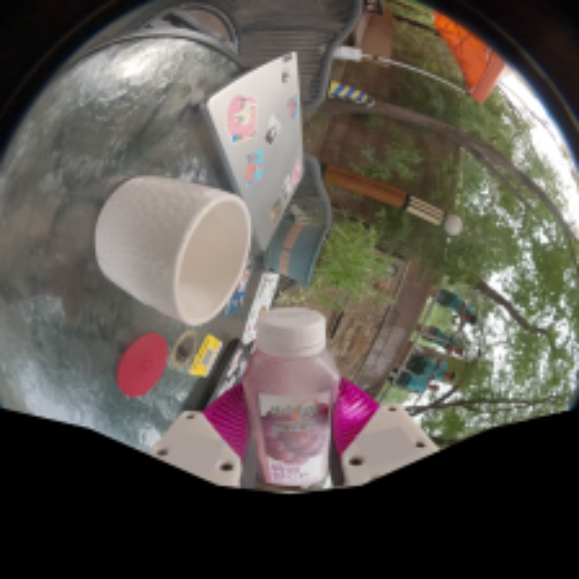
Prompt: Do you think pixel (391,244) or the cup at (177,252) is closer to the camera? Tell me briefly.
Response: It's the cup at (177,252).

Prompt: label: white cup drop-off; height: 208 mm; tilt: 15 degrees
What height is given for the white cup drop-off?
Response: The height given is 208 mm.

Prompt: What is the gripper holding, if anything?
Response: A pink bottle with a white cap.

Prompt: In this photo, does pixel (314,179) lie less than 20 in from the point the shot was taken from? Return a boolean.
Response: false

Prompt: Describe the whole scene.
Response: The view is tilted and seems to come from a wide-angle camera, showing a shiny grey table outdoors with a white textured cup, a laptop with stickers and a round red item on it. A gripper with magenta fingers holds a pink bottle in front. Dark chairs, green trees and an orange object can be seen beyond the table.

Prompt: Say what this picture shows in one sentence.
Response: A gripper holds a pink plastic bottle with a white cap near an outdoor table that has a white cup and a laptop covered in stickers.

